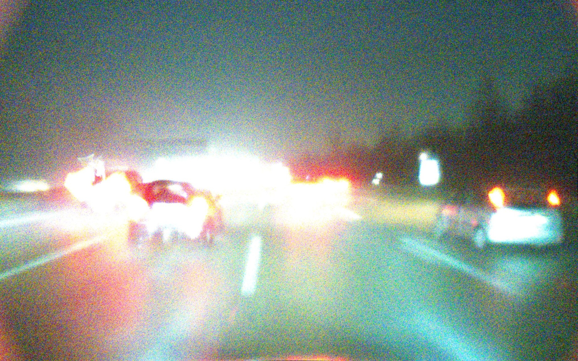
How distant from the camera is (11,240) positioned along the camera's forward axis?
1133 centimetres

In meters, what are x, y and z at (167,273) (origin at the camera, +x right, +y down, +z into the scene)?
(-2.02, 1.46, 7.81)

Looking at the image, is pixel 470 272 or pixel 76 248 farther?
pixel 76 248

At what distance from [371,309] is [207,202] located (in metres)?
4.06

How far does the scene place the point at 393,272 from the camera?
25.9 feet

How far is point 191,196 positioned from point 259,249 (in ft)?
7.00

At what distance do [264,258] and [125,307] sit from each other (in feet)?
12.5

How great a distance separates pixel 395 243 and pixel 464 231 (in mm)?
1684

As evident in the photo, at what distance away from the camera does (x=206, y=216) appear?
28.5 ft

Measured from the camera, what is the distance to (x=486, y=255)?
959 cm

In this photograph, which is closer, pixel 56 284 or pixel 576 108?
pixel 56 284

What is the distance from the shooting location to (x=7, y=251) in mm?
9713

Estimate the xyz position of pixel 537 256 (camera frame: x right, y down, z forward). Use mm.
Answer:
(4366, 1342, 8693)

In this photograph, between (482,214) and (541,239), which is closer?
(541,239)

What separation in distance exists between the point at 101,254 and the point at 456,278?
6.52m

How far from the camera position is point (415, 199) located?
48363 mm

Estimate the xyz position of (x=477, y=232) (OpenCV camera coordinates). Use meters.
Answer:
(3.92, 1.10, 10.34)

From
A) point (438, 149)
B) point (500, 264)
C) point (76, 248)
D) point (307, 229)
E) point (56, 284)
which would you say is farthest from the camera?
point (438, 149)

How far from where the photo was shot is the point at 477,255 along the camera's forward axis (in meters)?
9.67

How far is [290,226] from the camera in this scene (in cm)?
1458

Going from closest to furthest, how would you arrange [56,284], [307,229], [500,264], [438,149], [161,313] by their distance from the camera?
[161,313] < [56,284] < [500,264] < [307,229] < [438,149]

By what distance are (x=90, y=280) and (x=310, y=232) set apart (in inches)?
280

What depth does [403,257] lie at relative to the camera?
9.40m
